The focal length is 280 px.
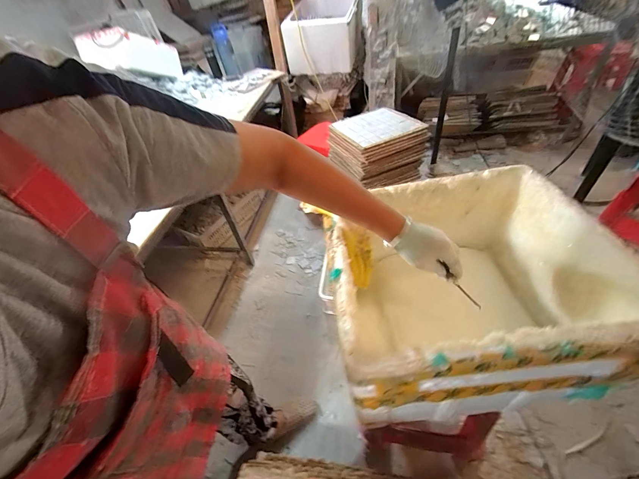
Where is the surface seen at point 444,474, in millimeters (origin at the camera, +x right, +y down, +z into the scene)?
(390, 736, 876)

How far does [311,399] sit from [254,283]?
0.670 meters

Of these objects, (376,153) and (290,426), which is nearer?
(290,426)

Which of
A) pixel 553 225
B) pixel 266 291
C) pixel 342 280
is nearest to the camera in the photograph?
pixel 342 280

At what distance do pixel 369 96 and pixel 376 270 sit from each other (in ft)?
5.820

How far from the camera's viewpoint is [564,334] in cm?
35.3

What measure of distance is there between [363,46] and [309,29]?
1.349 feet

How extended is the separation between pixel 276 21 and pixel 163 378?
2145mm

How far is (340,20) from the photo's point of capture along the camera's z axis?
175.4 cm

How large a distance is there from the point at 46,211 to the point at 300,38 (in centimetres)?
216.1

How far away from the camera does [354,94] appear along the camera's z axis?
2.223 m

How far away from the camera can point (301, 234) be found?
1.717m

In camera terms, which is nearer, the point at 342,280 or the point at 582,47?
the point at 342,280

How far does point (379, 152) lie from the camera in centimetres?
116.1

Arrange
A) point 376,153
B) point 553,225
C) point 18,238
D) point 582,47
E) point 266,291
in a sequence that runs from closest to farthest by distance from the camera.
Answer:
1. point 18,238
2. point 553,225
3. point 376,153
4. point 266,291
5. point 582,47

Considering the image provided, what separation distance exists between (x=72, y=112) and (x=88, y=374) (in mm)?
173

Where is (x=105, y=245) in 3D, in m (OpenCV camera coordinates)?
(-0.154, 0.004, 0.202)

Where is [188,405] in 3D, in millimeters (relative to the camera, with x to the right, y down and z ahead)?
(-251, 319, 537)

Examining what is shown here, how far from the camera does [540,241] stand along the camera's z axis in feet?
1.926

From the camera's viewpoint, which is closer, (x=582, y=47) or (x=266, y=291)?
(x=266, y=291)

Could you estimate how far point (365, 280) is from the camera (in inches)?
25.08

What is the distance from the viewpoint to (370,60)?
6.460 feet

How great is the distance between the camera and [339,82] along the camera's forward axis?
207.2 centimetres
